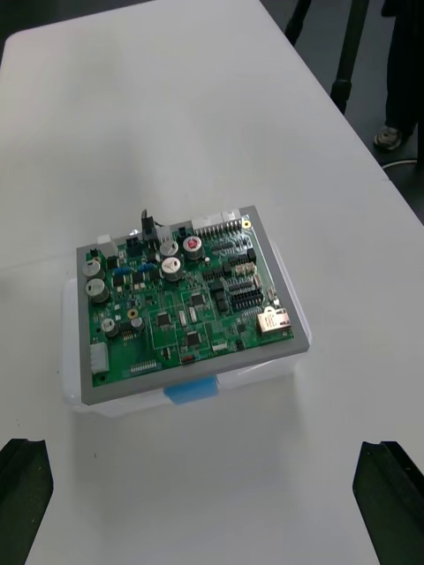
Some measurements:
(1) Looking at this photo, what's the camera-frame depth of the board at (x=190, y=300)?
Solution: 315 mm
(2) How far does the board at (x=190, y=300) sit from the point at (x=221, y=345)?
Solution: 52 mm
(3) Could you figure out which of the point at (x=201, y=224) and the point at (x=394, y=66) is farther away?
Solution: the point at (x=394, y=66)
